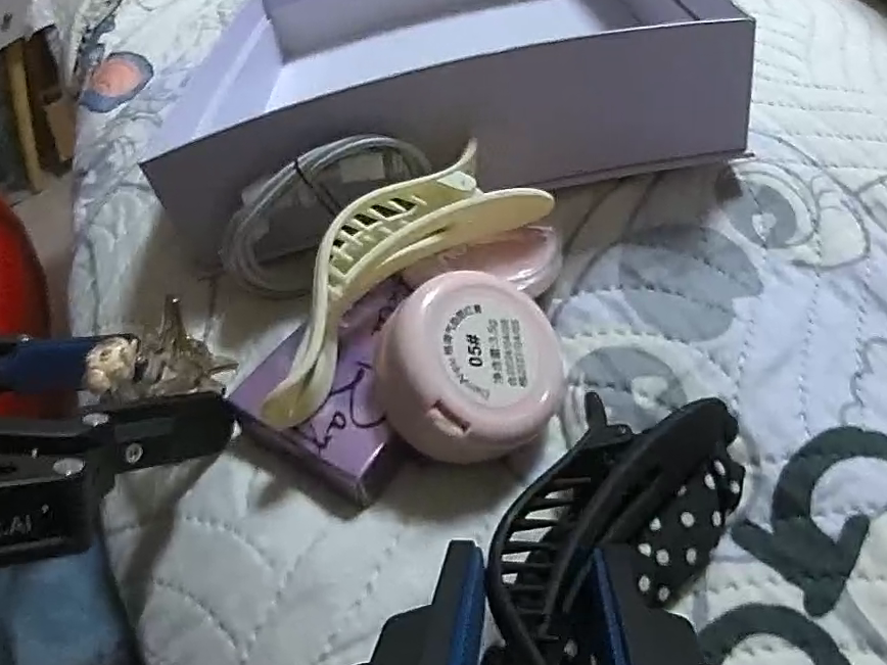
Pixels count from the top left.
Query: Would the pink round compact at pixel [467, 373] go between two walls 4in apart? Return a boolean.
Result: True
